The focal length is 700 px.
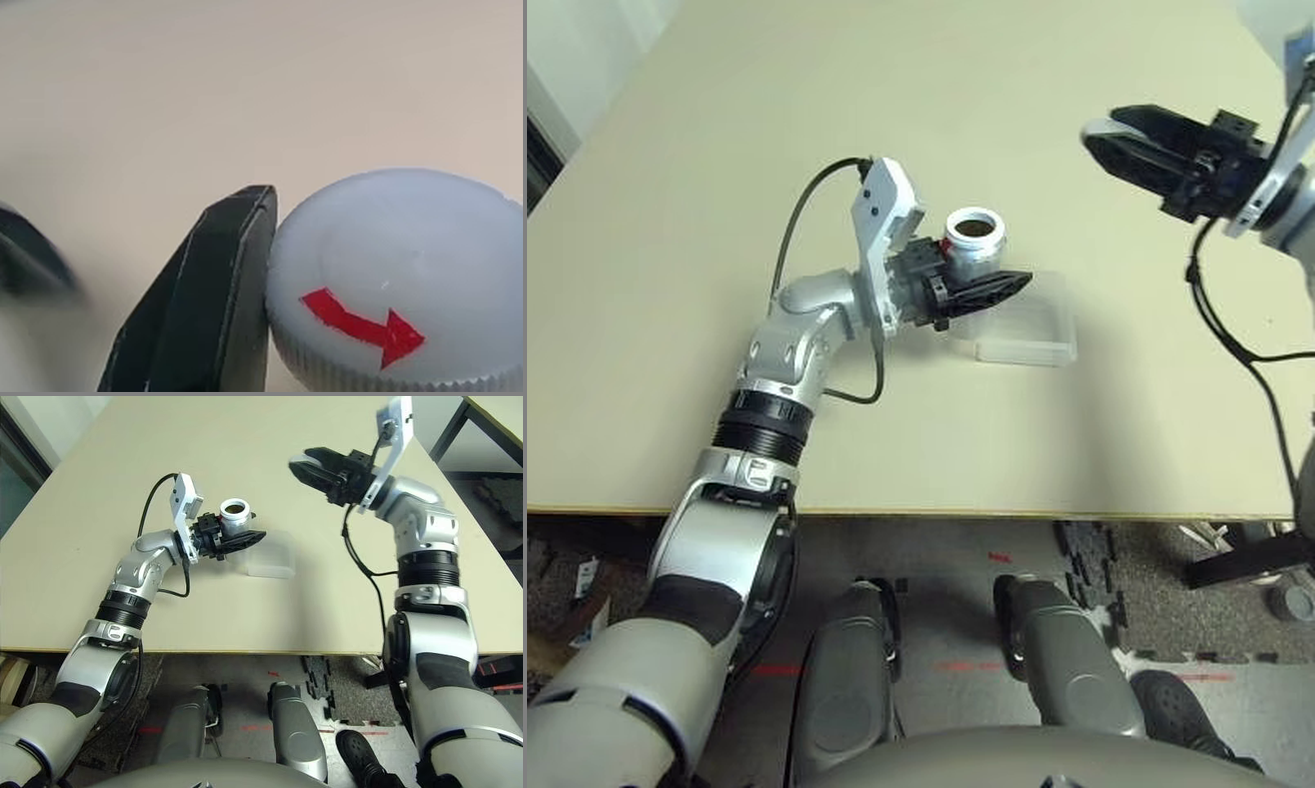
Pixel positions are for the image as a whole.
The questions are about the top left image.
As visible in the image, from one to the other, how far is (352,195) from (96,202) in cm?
36.5

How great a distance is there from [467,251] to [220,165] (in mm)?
377

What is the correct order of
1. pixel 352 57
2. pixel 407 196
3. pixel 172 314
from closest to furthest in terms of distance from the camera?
1. pixel 172 314
2. pixel 407 196
3. pixel 352 57

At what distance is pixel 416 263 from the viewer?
0.372ft

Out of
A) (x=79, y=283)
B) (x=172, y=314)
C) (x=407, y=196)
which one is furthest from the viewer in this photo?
(x=79, y=283)

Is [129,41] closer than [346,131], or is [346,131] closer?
[346,131]

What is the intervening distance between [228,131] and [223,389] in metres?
0.440

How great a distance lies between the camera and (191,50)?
642mm

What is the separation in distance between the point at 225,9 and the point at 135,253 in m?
0.361

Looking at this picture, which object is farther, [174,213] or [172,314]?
[174,213]

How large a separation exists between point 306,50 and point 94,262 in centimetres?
28.3

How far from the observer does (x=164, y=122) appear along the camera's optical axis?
54.4cm

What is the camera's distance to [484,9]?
2.040 ft

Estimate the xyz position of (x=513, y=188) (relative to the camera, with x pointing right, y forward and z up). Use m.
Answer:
(0.155, 0.413, 0.005)

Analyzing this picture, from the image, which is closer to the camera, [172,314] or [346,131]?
[172,314]

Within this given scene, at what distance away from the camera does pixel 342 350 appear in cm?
10.5

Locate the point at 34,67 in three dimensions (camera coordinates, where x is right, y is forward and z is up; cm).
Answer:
(-20.4, 65.5, 11.7)

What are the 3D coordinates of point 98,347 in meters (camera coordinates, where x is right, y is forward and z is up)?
(-0.082, 0.372, -0.077)

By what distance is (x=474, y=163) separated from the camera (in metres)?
0.440

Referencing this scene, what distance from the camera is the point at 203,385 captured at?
82mm

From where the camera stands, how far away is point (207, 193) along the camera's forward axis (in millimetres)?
461

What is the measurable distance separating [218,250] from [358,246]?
0.027 m

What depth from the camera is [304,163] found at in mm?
471
